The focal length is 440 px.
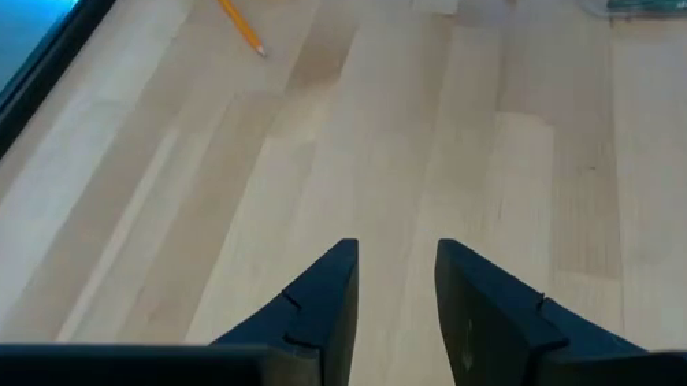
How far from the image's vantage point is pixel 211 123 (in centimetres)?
40.3

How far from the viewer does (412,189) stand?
343 millimetres

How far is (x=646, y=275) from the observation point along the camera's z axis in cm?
28.7

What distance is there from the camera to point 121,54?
46.5cm

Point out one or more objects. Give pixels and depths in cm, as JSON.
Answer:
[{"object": "loose orange pencil", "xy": [227, 4], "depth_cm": 47.5}]

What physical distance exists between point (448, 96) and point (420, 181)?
8.8cm

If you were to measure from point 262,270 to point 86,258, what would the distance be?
14.3cm

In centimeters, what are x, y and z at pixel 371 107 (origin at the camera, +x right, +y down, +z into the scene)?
(2.5, -7.5, 38.7)

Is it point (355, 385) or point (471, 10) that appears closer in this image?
point (355, 385)

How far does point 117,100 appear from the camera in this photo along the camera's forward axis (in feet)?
1.420

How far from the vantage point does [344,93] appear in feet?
1.309

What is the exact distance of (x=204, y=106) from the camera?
414 millimetres

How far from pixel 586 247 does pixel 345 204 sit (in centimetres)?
17.5

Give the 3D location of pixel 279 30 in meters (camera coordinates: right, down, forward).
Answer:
(-0.065, -0.166, 0.452)

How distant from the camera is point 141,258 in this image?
0.346 metres

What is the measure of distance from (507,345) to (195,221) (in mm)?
322

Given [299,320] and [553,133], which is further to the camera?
[553,133]

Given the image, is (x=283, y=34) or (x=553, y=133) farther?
(x=283, y=34)
